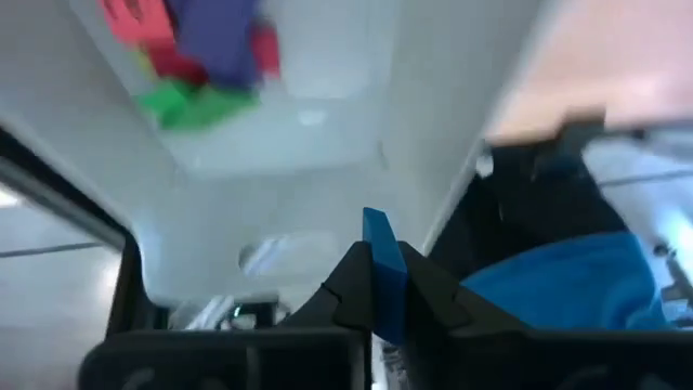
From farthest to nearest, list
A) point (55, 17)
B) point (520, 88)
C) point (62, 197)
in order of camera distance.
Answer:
point (520, 88)
point (62, 197)
point (55, 17)

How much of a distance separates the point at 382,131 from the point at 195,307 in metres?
0.144

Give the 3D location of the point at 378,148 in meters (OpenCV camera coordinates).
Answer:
(0.018, -0.031, 0.220)

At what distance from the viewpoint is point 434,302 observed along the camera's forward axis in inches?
2.64

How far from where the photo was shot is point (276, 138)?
0.208 meters

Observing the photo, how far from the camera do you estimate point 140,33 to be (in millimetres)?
129

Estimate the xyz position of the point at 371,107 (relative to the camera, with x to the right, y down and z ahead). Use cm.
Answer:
(1.3, -5.1, 19.8)

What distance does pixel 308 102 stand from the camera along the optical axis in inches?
7.40

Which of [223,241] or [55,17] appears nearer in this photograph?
[55,17]

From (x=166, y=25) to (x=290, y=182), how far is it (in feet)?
0.354

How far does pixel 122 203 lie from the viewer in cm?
15.9

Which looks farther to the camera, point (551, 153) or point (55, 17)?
point (551, 153)

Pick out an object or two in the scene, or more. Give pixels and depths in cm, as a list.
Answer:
- blue crayon [381,270]: 8.7 cm
- crayon bin [271,163]: 21.8 cm

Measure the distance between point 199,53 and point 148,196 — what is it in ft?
0.262

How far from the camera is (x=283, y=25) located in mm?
148

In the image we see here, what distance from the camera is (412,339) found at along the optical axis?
0.261 ft

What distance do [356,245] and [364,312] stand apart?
0.127ft

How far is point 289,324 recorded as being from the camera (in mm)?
61
